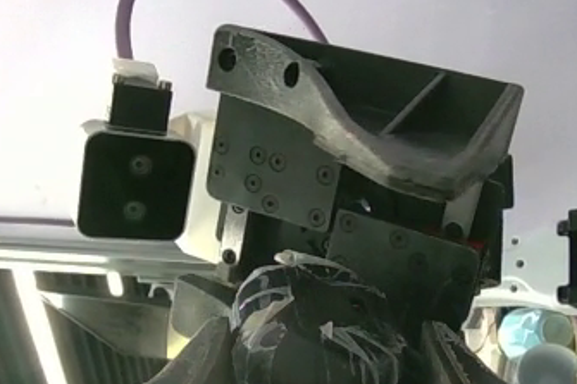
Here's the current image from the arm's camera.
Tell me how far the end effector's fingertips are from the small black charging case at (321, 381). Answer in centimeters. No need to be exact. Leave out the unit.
2
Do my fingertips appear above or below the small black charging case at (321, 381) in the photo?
above
